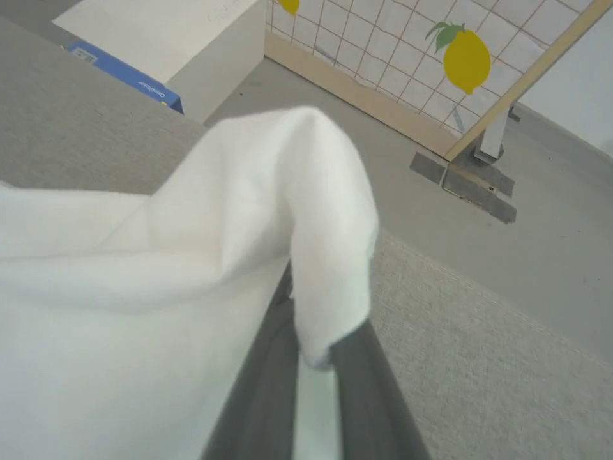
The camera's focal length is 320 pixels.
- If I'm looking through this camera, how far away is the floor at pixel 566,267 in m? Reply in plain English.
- Looking through the camera, the floor at pixel 566,267 is about 0.661 m away.
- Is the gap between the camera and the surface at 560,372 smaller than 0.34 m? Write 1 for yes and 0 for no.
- 1
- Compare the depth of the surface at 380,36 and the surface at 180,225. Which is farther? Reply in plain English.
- Comparing the surface at 180,225 and the surface at 380,36, the more distant object is the surface at 380,36.
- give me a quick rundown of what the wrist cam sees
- The gripper is holding up a piece of white cloth over a grey, carpet-like surface. Behind it there's a white box with a blue strip, plus a wood-framed panel with a grid pattern and yellow lemons. Some grey tape is stuck on the floor near the panel's foot.
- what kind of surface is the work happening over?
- A plain grey surface that looks like carpet or felt.
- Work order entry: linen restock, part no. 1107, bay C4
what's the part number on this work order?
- The part number is 1107.
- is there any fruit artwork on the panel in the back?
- Yes, it has yellow lemons on it.
